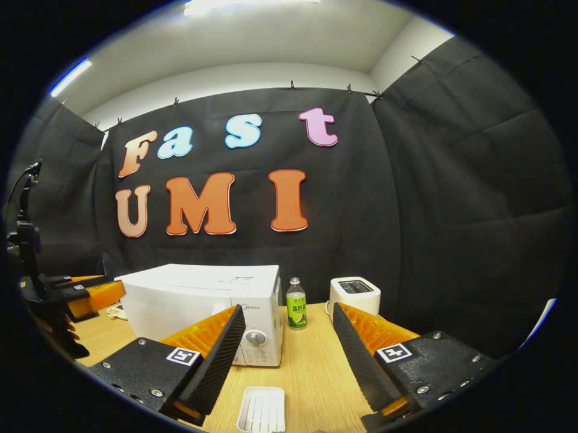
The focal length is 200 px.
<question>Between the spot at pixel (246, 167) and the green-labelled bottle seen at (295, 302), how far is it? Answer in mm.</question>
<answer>650</answer>
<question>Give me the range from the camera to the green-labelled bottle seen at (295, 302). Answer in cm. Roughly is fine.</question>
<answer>52</answer>
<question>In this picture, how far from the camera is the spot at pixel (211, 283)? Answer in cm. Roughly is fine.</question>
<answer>38</answer>
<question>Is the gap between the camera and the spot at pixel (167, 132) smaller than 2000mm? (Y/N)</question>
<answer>Y</answer>
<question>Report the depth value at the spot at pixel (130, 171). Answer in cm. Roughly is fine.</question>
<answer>76</answer>
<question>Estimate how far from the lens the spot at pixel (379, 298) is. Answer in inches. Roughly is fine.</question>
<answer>17</answer>
